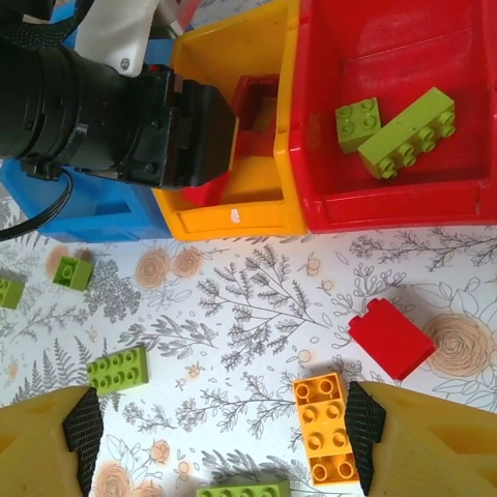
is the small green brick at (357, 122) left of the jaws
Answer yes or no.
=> No.
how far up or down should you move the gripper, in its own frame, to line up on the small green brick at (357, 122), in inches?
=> The up/down move of the end effector in its own frame that lines it up with the small green brick at (357, 122) is 1.1 inches up.
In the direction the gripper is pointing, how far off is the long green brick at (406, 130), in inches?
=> The long green brick at (406, 130): 8.2 inches.
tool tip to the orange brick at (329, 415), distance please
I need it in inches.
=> Roughly 7.4 inches.
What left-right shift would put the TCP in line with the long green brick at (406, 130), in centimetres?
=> Estimate: 12.8 centimetres right.
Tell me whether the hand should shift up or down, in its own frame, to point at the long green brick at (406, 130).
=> To aim directly at the long green brick at (406, 130), the end effector must shift, in its own frame, up.
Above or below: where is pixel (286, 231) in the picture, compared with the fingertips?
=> Pixel (286, 231) appears above the fingertips in the picture.
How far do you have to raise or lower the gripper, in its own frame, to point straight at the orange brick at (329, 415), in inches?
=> For the arm to point straight at the orange brick at (329, 415), its up/down shift in gripper coordinates is 5.2 inches down.
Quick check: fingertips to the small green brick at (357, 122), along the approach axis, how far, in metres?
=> The small green brick at (357, 122) is 0.246 metres ahead.
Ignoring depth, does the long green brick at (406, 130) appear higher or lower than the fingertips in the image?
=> In the image, the long green brick at (406, 130) appears higher than the fingertips.
